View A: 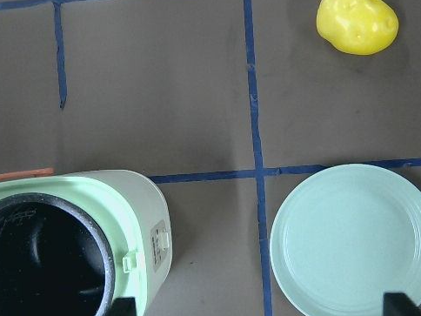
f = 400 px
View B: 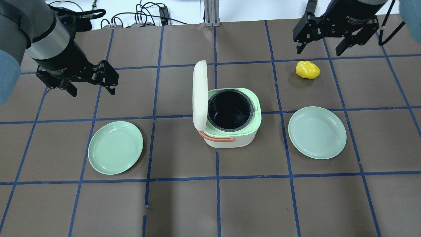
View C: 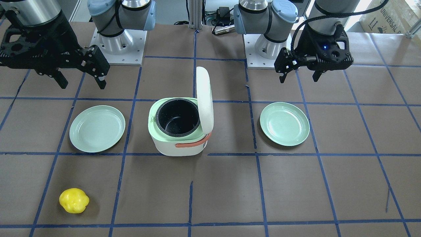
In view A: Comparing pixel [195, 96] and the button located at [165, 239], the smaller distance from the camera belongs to the button located at [165, 239].
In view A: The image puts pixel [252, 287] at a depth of 0.513 metres.
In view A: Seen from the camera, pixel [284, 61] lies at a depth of 0.494 metres.
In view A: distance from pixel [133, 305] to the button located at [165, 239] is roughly 0.303 metres
